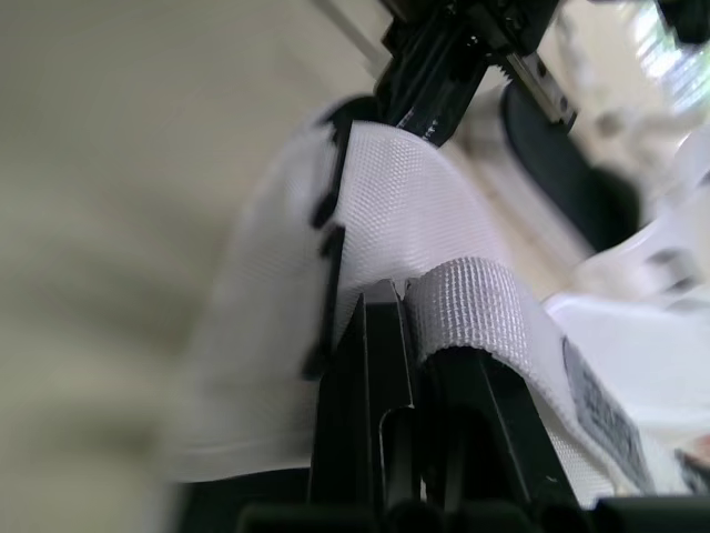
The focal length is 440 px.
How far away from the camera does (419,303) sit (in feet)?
0.271

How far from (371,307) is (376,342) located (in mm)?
13

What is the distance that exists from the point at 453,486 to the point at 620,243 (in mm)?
256

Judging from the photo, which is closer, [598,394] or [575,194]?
[598,394]

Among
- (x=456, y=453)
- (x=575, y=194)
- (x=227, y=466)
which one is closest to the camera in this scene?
(x=456, y=453)

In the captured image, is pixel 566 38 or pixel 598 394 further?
pixel 566 38

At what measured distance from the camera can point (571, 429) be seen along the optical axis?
0.263 ft

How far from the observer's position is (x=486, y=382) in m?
0.064

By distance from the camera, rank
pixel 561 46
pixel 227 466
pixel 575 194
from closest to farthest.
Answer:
1. pixel 227 466
2. pixel 575 194
3. pixel 561 46

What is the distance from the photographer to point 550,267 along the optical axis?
267 mm

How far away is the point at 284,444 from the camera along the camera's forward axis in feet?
0.260

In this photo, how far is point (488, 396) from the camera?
0.062 m

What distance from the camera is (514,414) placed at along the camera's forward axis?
61 mm

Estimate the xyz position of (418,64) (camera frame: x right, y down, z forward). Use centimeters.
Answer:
(2.1, -7.1, 15.0)

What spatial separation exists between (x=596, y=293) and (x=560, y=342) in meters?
0.206

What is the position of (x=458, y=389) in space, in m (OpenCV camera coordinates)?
(0.015, 0.018, 0.063)

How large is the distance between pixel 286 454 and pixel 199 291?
6.1cm

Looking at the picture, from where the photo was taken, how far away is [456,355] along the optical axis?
0.225 feet

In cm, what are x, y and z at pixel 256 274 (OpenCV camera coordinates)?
(-2.7, 0.2, 11.6)

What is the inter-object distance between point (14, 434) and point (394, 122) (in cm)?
13.2

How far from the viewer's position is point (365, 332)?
0.234ft

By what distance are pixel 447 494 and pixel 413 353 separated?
21 millimetres

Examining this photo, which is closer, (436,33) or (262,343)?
(262,343)
